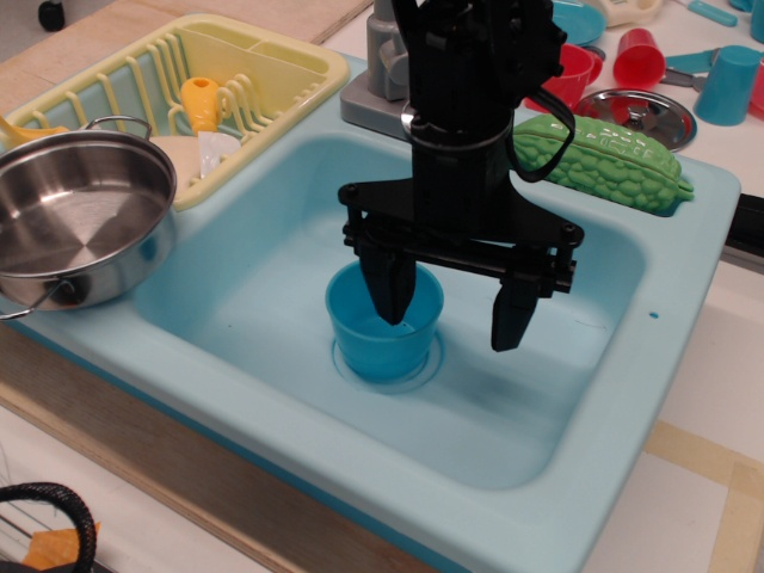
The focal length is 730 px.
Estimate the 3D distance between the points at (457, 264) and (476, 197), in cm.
4.4
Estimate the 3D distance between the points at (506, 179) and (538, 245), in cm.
4.0
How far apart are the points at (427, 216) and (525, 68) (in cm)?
7.1
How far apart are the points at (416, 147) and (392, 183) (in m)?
0.04
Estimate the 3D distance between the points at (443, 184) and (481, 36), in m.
0.06
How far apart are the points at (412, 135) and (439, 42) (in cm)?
3.5
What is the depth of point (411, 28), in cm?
23.9
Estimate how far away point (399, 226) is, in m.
0.32
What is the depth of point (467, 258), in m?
0.30
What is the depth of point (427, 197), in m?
0.28
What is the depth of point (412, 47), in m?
0.24
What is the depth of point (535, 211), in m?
0.29
